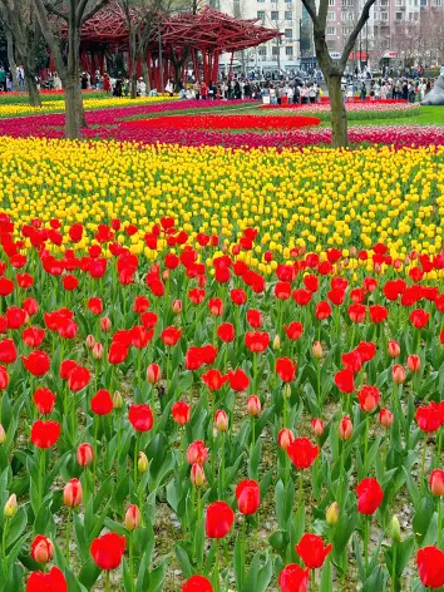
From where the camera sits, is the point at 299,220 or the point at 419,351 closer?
the point at 419,351

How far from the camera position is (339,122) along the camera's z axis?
1590 cm

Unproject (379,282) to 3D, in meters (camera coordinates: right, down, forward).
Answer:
(1.09, -0.09, 6.18)

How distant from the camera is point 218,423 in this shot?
10.6 feet

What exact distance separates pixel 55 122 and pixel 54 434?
2303 cm

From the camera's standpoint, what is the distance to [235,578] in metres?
3.06

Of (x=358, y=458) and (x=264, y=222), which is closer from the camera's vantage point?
(x=358, y=458)

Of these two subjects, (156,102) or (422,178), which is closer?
(422,178)

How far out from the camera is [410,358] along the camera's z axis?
3673 millimetres

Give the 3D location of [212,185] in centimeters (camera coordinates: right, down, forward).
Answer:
(-11, -134, 1087)

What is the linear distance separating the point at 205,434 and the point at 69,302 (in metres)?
2.10

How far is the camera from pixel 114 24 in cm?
4554

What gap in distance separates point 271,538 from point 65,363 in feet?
3.62

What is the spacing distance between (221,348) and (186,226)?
3079 millimetres

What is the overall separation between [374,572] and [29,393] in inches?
89.5

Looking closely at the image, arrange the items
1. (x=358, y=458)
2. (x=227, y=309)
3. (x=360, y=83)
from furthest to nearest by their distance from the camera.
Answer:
1. (x=360, y=83)
2. (x=227, y=309)
3. (x=358, y=458)

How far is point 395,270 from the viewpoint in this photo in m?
6.25

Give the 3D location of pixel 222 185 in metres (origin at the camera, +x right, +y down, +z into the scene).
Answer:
(0.01, -1.33, 10.81)

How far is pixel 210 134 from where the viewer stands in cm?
2017

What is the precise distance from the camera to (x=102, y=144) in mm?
17633

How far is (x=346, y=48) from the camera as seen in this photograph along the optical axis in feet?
53.4

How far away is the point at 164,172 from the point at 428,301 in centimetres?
772

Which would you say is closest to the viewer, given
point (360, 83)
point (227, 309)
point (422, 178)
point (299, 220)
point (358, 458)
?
point (358, 458)
